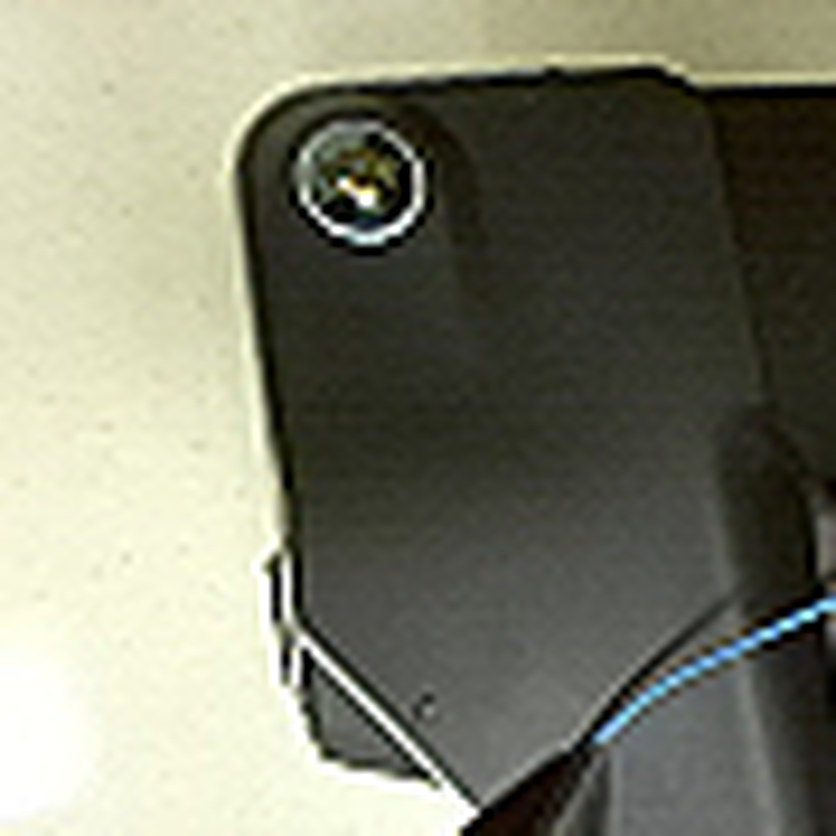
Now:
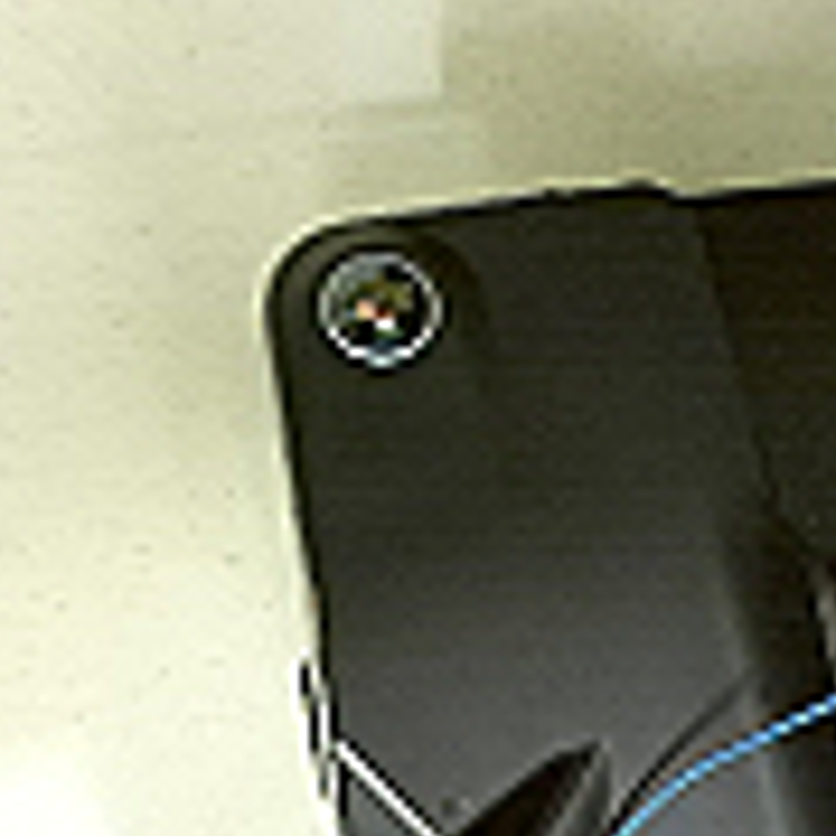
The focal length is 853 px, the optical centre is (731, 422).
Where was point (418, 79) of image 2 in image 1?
out of view
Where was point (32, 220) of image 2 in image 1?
out of view
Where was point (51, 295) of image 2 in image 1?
[6, 152]
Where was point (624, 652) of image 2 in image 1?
[607, 560]
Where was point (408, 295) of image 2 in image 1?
[393, 172]
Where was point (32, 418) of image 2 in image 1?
out of view
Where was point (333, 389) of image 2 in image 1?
[307, 264]
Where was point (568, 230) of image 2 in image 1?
[568, 112]
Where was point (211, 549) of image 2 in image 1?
[179, 433]
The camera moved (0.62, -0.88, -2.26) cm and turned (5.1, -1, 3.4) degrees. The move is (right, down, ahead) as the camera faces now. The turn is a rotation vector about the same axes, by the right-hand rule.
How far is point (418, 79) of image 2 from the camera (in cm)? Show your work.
Same point in image 1: out of view, so can't triangulate
Estimated depth ≈ 73.0 cm
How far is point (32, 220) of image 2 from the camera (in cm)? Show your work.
Same point in image 1: out of view, so can't triangulate
Estimated depth ≈ 63.4 cm
